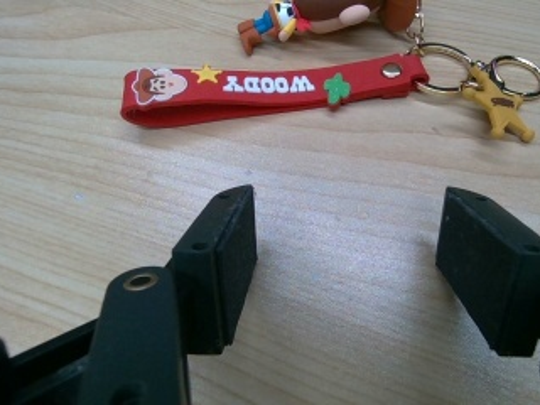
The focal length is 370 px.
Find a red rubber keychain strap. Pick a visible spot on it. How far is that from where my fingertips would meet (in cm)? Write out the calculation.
Where the fingertips would meet: at (347, 223), depth ≈ 11.2 cm
Red rubber keychain strap: at (172, 97), depth ≈ 12.3 cm
Ahead = object depth − fingertip depth = 12.3 − 11.2 = 1.1 cm
Right of the fingertips ≈ -5.8 cm
Down from the fingertips ≈ -4.2 cm
Total distance = √(ahead² + right² + down²) = √(1.1² + (-5.8)² + (-4.2)²) = 7.2 cm
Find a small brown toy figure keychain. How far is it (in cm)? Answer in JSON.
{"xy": [309, 21], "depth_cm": 14.5}
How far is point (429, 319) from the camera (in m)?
0.100
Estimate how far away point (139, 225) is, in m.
0.113
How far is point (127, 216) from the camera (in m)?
0.115
